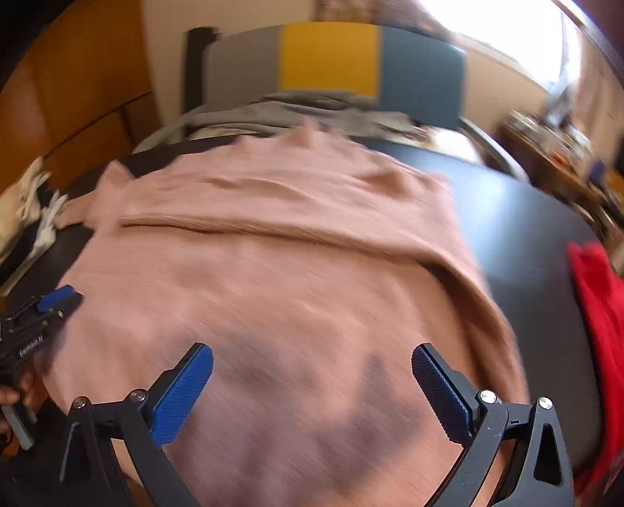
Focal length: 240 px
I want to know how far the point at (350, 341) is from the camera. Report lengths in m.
about 0.153 m
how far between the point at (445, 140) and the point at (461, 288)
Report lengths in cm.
about 72.8 cm
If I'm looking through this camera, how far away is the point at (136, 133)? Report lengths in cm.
about 89.3 cm
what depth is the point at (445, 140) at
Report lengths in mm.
about 621 mm
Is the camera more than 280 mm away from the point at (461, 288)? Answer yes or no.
no
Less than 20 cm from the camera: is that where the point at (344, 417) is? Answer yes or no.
yes
